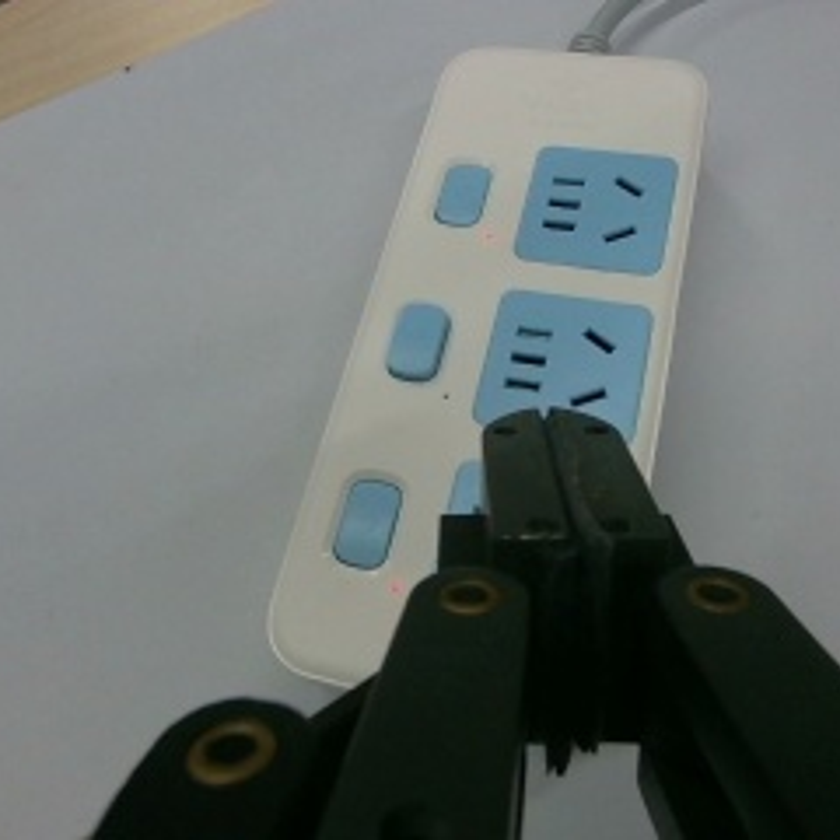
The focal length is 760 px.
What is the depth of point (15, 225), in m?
0.240
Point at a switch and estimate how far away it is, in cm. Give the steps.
Location: (365, 523)
Opposite edges: (357, 564), (378, 479)
Size in the image = √((378 - 357)² + (564 - 479)²) = 88 px
Actual size ≈ 1.8 cm
Distance = focal length · actual size / size in the image = 760 · 1.8 / 88 = 15.5 cm
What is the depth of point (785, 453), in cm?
18.1
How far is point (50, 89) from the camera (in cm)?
29.8
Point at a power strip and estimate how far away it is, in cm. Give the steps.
Location: (512, 316)
Opposite edges: (363, 327), (656, 423)
Size in the image = √((656 - 363)² + (423 - 327)²) = 308 px
Actual size ≈ 6.9 cm
Distance = focal length · actual size / size in the image = 760 · 6.9 / 308 = 17.0 cm
